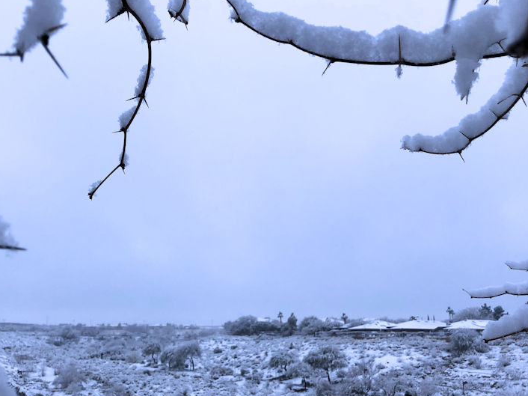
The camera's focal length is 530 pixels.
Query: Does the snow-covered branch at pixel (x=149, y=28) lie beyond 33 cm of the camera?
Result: yes
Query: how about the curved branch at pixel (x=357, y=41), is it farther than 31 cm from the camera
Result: yes
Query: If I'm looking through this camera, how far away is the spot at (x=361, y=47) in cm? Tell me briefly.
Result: The camera is 55.9 cm from the spot at (x=361, y=47).
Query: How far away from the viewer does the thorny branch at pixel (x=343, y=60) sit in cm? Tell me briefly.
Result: Estimated at 56.0 cm.
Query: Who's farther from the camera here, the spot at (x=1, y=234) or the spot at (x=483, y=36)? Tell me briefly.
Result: It would be the spot at (x=483, y=36).
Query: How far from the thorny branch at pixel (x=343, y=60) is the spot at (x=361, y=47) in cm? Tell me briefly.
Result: 2.3 cm
